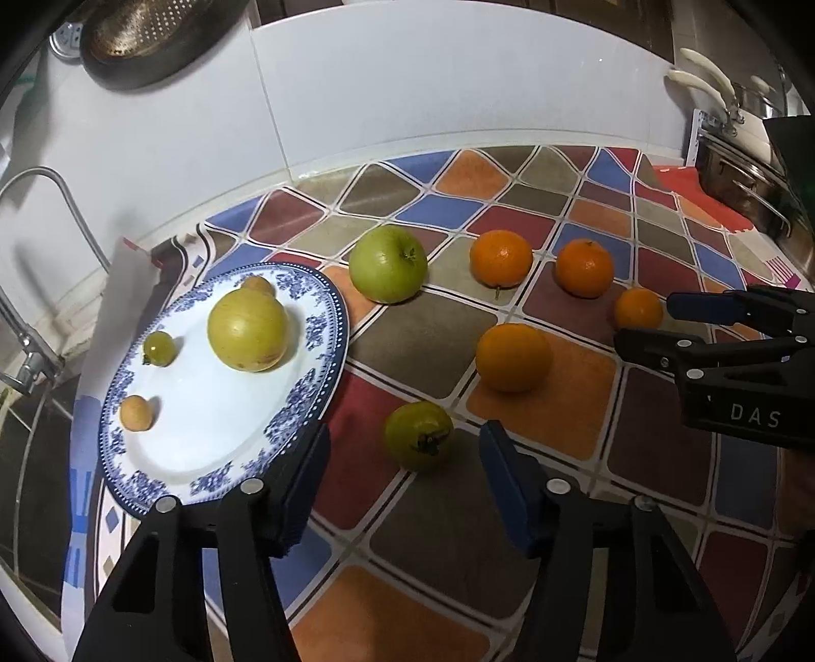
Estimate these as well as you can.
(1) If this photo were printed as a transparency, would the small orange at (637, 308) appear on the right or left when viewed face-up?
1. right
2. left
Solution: 1
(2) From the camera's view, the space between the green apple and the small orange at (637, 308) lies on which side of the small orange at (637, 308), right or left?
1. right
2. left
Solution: 2
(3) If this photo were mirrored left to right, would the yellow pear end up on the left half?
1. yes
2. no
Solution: 2
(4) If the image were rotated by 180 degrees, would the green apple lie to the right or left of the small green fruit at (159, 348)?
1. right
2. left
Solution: 2
